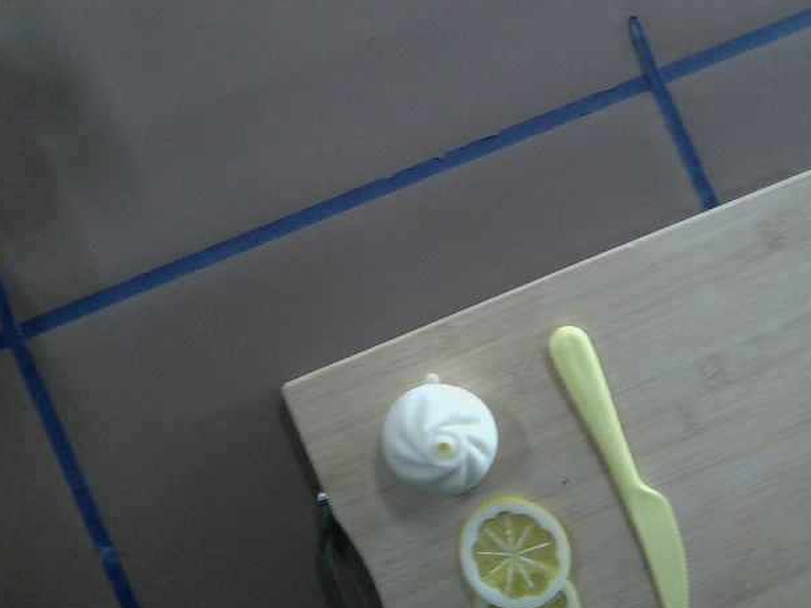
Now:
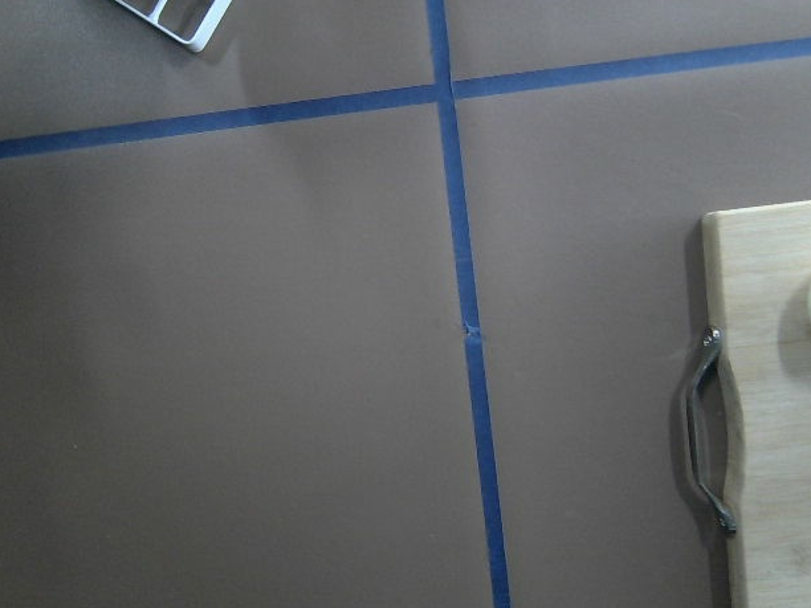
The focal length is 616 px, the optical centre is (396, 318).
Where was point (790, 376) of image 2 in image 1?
[401, 520]
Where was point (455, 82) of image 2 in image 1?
[20, 325]
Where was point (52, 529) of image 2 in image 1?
out of view
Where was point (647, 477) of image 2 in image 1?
out of view
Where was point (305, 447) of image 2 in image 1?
out of view
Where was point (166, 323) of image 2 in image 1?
out of view
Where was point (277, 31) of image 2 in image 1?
out of view
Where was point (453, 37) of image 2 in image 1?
[9, 285]
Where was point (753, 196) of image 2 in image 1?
[328, 353]
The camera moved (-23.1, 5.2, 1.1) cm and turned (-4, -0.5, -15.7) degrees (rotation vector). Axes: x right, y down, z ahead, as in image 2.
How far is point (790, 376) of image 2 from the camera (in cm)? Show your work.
Match in image 1: (401, 520)
Lens distortion: small
Corrected for the turn = (401, 520) rotated by (4, 0.5, 15.7) degrees = (358, 469)
Parallax in x = 358 − 790 = -432 px
Pixels from centre = 358 − 396 = -38 px
Depth = (focal length × move right − pixels from centre × move ahead) / parallax = (616 × (-23.1) − (-38) × 1.1) / (-432) = (-14229.6 − (-41.8)) / (-432) = -14187.8 / (-432) = 32.8 cm
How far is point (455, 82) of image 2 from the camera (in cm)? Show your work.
Match in image 1: (20, 325)
Lens distortion: small
Corrected for the turn = (20, 325) rotated by (4, 0.5, 15.7) degrees = (43, 181)
Parallax in x = 43 − 455 = -412 px
Pixels from centre = 43 − 396 = -353 px
Depth = (focal length × move right − pixels from centre × move ahead) / parallax = (616 × (-23.1) − (-353) × 1.1) / (-412) = (-14229.6 − (-388.3)) / (-412) = -13841.3 / (-412) = 33.6 cm
